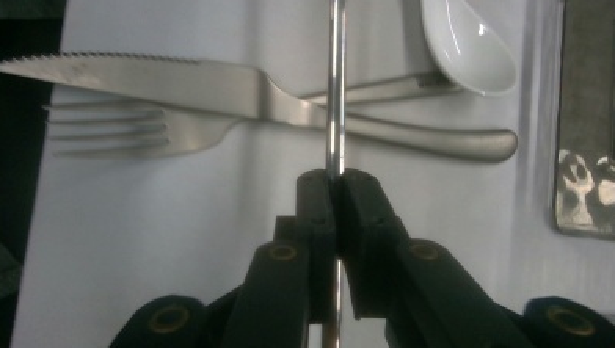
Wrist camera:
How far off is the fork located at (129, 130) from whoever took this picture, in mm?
About 135 mm from the camera.

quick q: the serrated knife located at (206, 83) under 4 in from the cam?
No

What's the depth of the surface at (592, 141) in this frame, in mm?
Looks like 174 mm.

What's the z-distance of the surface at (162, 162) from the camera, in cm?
It's about 14.1 cm away.

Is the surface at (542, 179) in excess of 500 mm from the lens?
No

